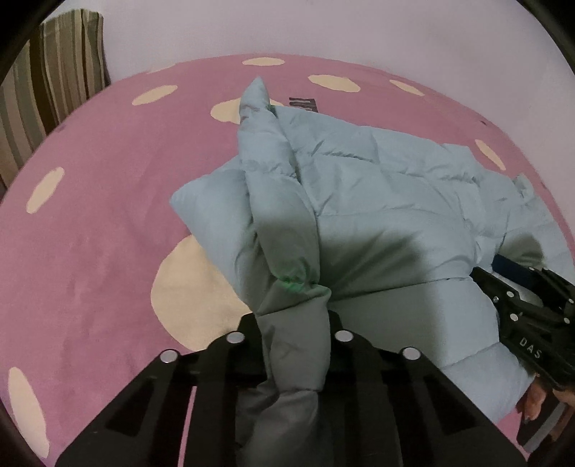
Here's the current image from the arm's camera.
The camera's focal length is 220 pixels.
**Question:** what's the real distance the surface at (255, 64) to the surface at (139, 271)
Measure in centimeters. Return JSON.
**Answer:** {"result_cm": 54.9}

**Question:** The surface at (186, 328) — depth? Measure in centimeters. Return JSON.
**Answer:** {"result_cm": 11.7}

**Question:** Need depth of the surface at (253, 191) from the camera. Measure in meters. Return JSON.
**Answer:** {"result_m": 0.112}

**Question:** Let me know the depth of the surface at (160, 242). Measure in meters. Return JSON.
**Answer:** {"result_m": 0.150}

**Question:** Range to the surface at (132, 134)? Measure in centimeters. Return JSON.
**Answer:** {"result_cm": 23.8}

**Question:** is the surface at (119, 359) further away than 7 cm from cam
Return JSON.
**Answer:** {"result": true}

